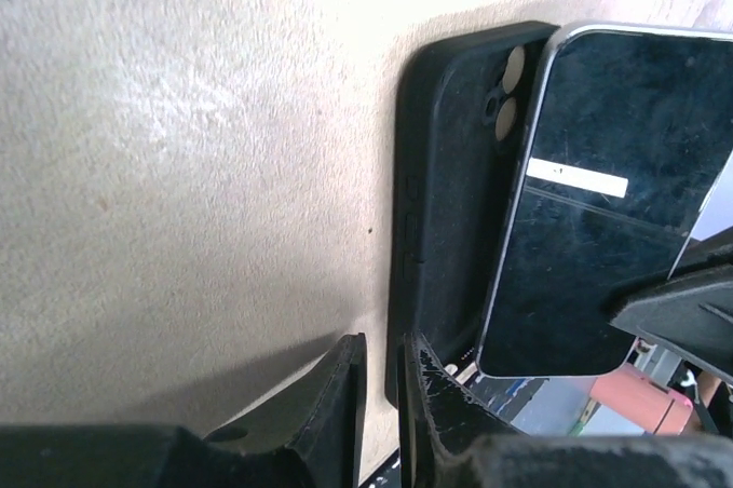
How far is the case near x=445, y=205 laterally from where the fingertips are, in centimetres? Estimate: 1.9cm to the right.
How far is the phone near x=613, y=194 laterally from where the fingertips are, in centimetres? Estimate: 7.9cm to the right.
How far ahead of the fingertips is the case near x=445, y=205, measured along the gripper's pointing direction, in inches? 1.0in more.
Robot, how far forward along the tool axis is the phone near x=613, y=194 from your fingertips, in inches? The phone near x=613, y=194: 1.8in.
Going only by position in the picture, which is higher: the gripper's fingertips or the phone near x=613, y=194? The phone near x=613, y=194 is higher in the picture.
